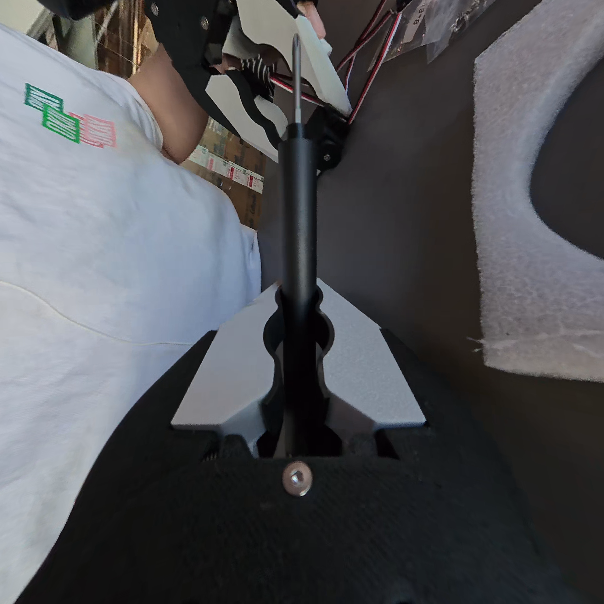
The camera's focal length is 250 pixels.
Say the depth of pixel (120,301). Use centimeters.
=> 18 centimeters
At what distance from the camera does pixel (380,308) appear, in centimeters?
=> 13 centimeters
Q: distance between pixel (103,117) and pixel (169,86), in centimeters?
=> 13 centimeters
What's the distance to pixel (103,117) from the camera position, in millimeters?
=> 210 millimeters
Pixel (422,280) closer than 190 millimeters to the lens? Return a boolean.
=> true
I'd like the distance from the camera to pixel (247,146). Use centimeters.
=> 316 centimeters
